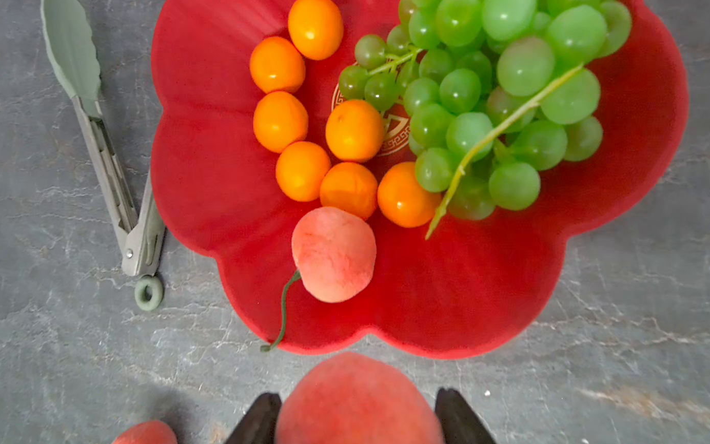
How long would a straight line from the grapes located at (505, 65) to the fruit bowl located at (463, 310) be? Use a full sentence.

The distance separating the grapes located at (505, 65) and the fruit bowl located at (463, 310) is roughly 93 millimetres.

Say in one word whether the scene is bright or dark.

Bright

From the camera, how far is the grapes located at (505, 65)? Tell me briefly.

The grapes located at (505, 65) sit 120 millimetres from the camera.

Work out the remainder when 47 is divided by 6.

The remainder is 5.

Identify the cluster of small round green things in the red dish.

A bunch of grapes

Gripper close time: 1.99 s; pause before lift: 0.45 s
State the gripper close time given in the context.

The gripper close time is 1.99 s.

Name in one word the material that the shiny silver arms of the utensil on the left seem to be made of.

Metal

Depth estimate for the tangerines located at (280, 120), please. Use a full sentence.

The estimated depth of the tangerines located at (280, 120) from the camera is 196 millimetres.

